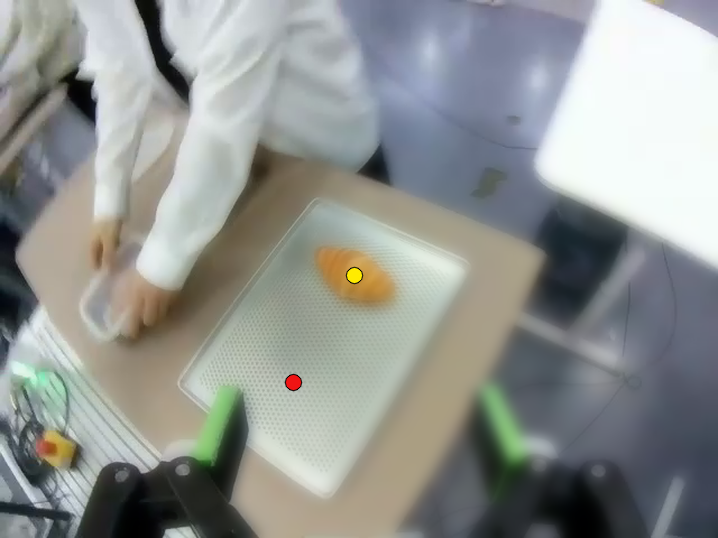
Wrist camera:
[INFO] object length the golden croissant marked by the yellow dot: 120 millimeters
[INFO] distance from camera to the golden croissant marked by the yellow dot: 597 millimeters
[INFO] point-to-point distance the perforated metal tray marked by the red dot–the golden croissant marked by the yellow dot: 183 millimeters
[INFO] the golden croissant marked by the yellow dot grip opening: 74 millimeters
